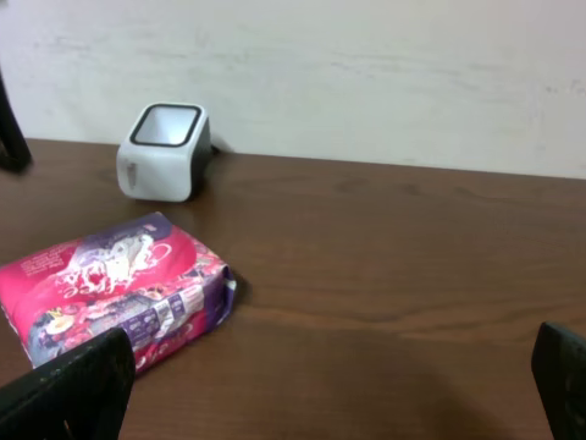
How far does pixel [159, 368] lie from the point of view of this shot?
Pixel [159, 368] appears at a camera distance of 287 millimetres.
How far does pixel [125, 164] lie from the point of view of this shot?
Pixel [125, 164] appears at a camera distance of 468 millimetres.
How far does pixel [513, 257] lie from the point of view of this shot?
Pixel [513, 257] appears at a camera distance of 396 millimetres.
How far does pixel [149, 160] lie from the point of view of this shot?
Pixel [149, 160] appears at a camera distance of 463 millimetres.
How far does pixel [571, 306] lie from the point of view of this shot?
Pixel [571, 306] appears at a camera distance of 333 millimetres.
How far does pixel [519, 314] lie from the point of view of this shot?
Pixel [519, 314] appears at a camera distance of 325 millimetres.
